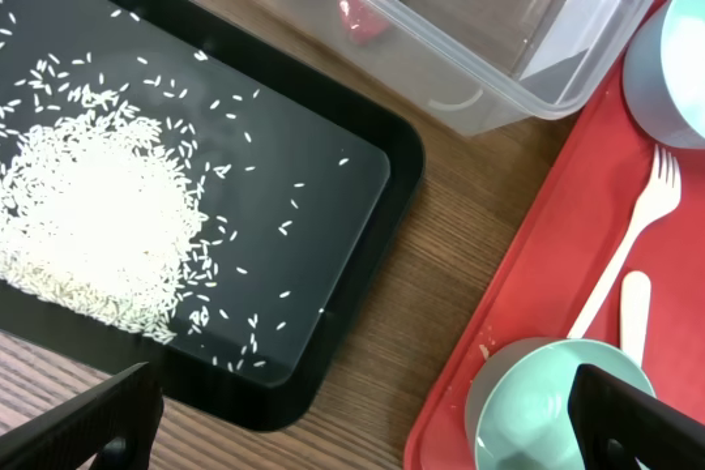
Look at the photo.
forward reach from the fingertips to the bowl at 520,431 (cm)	13
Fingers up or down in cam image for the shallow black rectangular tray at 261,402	down
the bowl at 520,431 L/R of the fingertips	right
